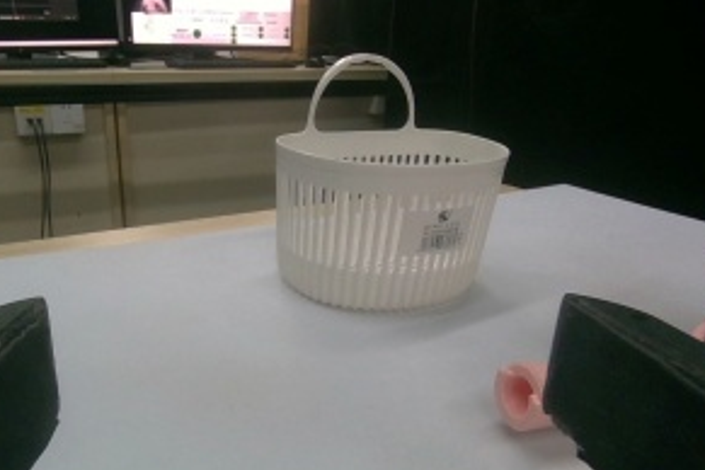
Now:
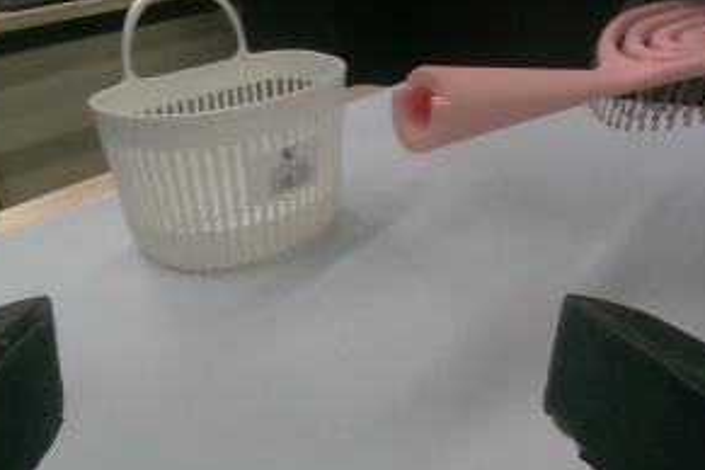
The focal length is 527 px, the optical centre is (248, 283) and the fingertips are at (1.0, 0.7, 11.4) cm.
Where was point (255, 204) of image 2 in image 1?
[403, 255]
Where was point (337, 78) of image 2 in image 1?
[501, 161]
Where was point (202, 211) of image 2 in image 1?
[353, 251]
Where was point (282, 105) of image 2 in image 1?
[449, 171]
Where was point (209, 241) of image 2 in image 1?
[352, 279]
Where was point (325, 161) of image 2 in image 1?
[474, 233]
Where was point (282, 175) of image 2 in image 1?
[433, 234]
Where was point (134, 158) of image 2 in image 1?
[303, 192]
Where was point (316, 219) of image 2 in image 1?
[452, 283]
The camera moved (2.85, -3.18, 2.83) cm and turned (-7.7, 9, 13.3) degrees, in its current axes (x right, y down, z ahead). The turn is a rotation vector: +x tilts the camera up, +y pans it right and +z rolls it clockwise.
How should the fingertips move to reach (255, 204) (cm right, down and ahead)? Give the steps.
In image 1: (403, 255)
Lens distortion: small
With the camera's turn undone = (403, 255) rotated by (7.7, -9, -13.3) degrees = (301, 160)
Shift in x = 301 - 255 = 46 px
Pixels from centre = 301 - 248 = 53 px
Depth = (focal length · move right - pixels from centre · move ahead) / shift = (527 · 2.85 - 53 · 2.83) / 46 = (1501.95 - 149.99) / 46 = 1351.96 / 46 = 29.4 cm
Right of the camera = (x - centre x) · depth / focal length = (255 - 248) · 29.4 / 527 = 0.4 cm
Down from the camera = (y - centre y) · depth / focal length = (204 - 283) · 29.4 / 527 = -4.4 cm
From the fingertips = (right, down, depth) - fingertips = (0.4, -4.4, 29.4) - (1.0, 0.7, 11.4) = (-0.6, -5.1, 18.0) cm
Is that point where the fingertips would close? no
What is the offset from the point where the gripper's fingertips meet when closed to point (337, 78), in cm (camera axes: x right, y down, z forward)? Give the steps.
In image 1: (501, 161)
Lens distortion: small
With the camera's turn undone = (501, 161) rotated by (7.7, -9, -13.3) degrees = (374, 47)
Shift in x = 374 - 337 = 37 px
Pixels from centre = 374 - 248 = 126 px
Depth = (focal length · move right - pixels from centre · move ahead) / shift = (527 · 2.85 - 126 · 2.83) / 37 = (1501.95 - 356.58) / 37 = 1145.37 / 37 = 31.0 cm
Right of the camera = (x - centre x) · depth / focal length = (337 - 248) · 31.0 / 527 = 5.2 cm
Down from the camera = (y - centre y) · depth / focal length = (78 - 283) · 31.0 / 527 = -12.1 cm
From the fingertips = (right, down, depth) - fingertips = (5.2, -12.1, 31.0) - (1.0, 0.7, 11.4) = (4.2, -12.8, 19.6) cm
Is that point where the fingertips would close? no
